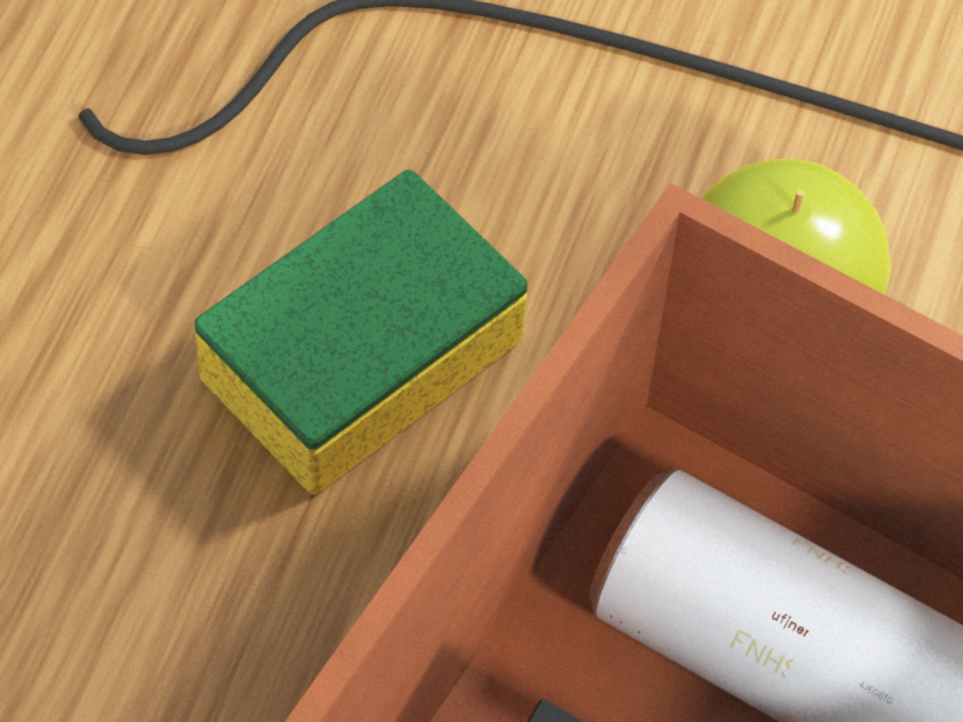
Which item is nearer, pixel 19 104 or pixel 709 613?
pixel 709 613

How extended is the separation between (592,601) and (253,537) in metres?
0.117

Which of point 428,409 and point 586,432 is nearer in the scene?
point 586,432

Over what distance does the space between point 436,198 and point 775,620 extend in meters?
0.191

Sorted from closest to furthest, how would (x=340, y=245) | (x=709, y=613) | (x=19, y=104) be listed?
(x=709, y=613)
(x=340, y=245)
(x=19, y=104)

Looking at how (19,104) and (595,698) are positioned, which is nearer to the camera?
(595,698)

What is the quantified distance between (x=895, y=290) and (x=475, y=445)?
15.7 centimetres

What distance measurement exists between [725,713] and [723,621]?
4.7 centimetres

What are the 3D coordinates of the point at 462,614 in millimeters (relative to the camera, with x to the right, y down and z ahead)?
(-6, 76, 848)

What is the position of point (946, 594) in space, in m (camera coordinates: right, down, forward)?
(0.149, 0.075, 0.911)

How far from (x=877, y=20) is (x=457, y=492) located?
0.326m

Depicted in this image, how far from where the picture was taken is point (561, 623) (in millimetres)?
901

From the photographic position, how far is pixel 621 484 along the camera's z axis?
3.042ft

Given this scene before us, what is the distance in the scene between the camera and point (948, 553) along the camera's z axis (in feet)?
2.975

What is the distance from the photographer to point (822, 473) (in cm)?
91.2

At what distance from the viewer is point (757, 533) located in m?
0.863

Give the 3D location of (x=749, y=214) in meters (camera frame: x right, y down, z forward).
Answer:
(0.086, -0.047, 0.911)

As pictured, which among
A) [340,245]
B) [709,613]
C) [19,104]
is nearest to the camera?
[709,613]

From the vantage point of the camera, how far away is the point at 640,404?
0.933 metres

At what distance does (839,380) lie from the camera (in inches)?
34.03

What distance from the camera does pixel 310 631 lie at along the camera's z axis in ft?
2.953

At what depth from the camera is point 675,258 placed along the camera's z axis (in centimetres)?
86.3

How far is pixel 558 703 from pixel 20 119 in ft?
0.948
